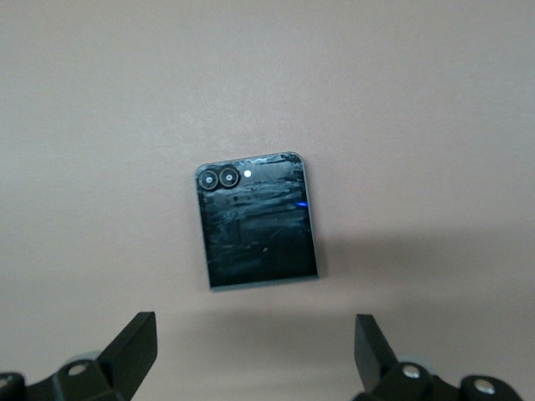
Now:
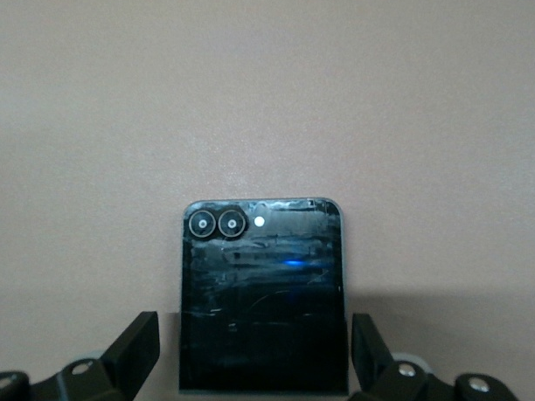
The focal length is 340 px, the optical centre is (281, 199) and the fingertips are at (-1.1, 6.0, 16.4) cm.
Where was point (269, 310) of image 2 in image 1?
[261, 232]
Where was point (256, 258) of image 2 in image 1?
[248, 198]
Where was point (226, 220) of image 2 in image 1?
[225, 175]
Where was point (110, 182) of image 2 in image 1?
[136, 158]
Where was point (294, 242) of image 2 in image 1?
[272, 185]
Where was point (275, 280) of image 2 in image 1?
[263, 211]
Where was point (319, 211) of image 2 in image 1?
[287, 162]
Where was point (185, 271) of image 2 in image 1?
[202, 213]
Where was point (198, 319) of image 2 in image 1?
[216, 243]
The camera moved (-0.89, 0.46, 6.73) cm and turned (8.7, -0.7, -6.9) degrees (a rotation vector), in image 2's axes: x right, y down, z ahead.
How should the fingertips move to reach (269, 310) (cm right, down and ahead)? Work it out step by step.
In image 1: (261, 232)
Lens distortion: small
Without the rotation = (261, 232) rotated by (-8.7, 0.7, 6.9) degrees = (258, 283)
Parallax in y = 283 - 310 = -27 px
Pixels from centre = 283 - 199 = 84 px
Depth = (focal length · move down - pixels from centre · move ahead) / parallax = (340 · 0.46 - 84 · 6.73) / (-27) = (156.4 - 565.32) / (-27) = -408.92 / (-27) = 15.1 cm
Right of the camera = (x - centre x) · depth / focal length = (269 - 281) · 15.1 / 340 = -0.5 cm
Down from the camera = (y - centre y) · depth / focal length = (310 - 199) · 15.1 / 340 = 4.9 cm
Offset = (right, down, depth) - fingertips = (-0.5, 4.9, 15.1) - (-1.1, 6.0, 16.4) = (0.6, -1.1, -1.3) cm
If I closed now, would that point be between the fingertips? maybe
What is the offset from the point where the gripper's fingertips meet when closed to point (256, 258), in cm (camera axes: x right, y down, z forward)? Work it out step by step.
In image 1: (248, 198)
Lens distortion: small, but the parallax is too slight for a reliable depth
Estimated depth ≈ 14.8 cm
Right of the camera = (x - centre x) · depth / focal length = (256 - 281) · 14.8 / 340 = -1.1 cm
Down from the camera = (y - centre y) · depth / focal length = (258 - 199) · 14.8 / 340 = 2.6 cm
Offset = (right, down, depth) - fingertips = (-1.1, 2.6, 14.8) - (-1.1, 6.0, 16.4) = (0.0, -3.4, -1.6) cm
If I closed now, would that point be between the fingertips? no
